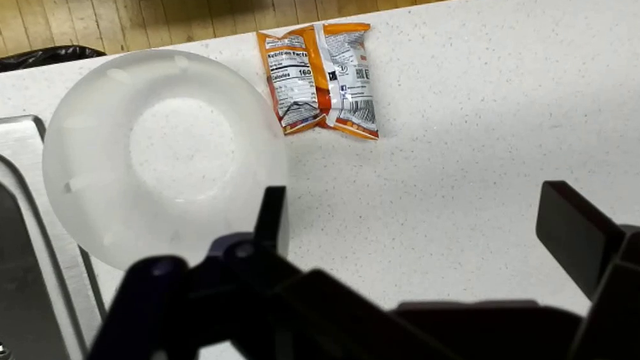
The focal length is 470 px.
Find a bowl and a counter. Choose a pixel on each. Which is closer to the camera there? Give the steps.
Bowl: at (165, 149), depth ~ 47.2 cm
Counter: at (488, 135), depth ~ 53.3 cm
Comparison: 47.2 < 53.3
Closer: bowl
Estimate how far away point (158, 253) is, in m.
0.454
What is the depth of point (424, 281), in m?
0.565
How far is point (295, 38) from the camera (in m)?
0.448
